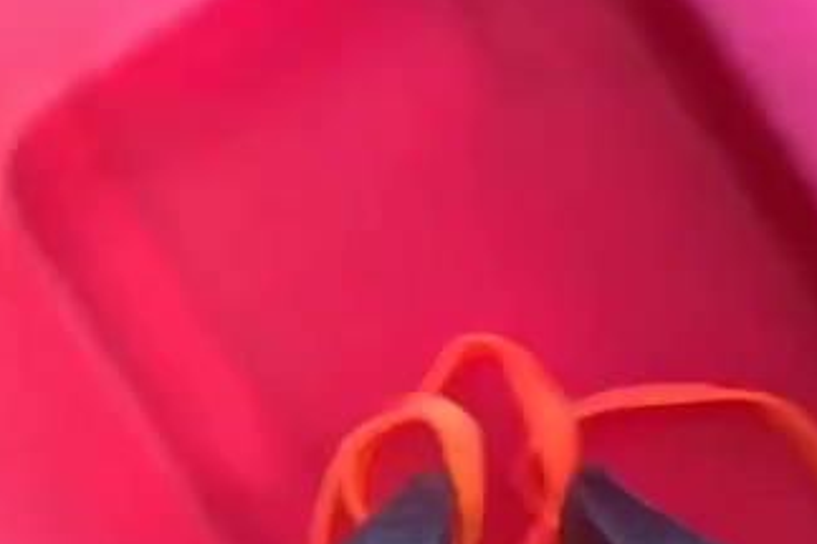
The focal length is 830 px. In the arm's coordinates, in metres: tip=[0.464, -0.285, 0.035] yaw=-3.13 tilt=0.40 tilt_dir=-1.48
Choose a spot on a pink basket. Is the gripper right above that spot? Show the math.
Pink basket: at (249, 188)
Where the gripper would land: (508, 479)
Error right in the picture ≈ -0.044 m
Error up in the picture ≈ 0.050 m
Picture right, in the arm's axes = (cos(yaw), sin(yaw)) = (cos(-3.13), sin(-3.13)) = (-1.000, -0.012)
Picture up, in the arm's axes = (-sin(yaw), cos(yaw)) = (0.012, -1.000)
Move = error right * picture right + error up * picture up = -0.044 * (-1.000, -0.012) + 0.050 * (0.012, -1.000) = (0.045, -0.049) m
New position = tip + move = (0.464, -0.285) + (0.045, -0.049) = (0.509, -0.334) m
Distance to move = sqrt(0.045^2 + (-0.049)^2) = 0.067 m
Lined up (within 0.02 m)? 0.067 >= 0.02, so no
